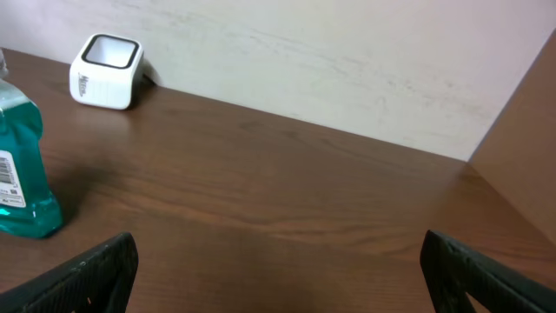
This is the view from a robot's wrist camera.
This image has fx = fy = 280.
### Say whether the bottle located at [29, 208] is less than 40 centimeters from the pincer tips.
Yes

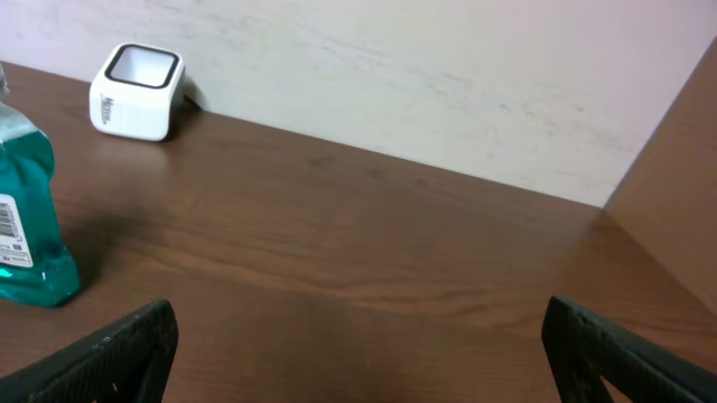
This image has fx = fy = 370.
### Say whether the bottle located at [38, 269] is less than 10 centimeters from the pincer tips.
No

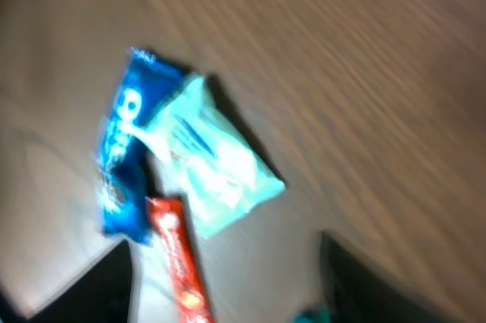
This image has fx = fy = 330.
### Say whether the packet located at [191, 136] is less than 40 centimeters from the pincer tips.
Yes

